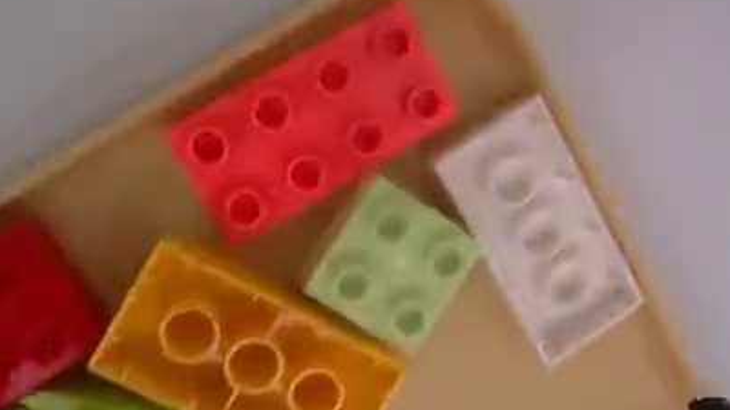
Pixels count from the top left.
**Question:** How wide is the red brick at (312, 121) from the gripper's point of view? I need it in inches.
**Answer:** 1.2 inches

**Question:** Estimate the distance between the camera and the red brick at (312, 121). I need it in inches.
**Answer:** 6.6 inches

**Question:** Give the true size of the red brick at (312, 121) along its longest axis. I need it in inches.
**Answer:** 2.5 inches

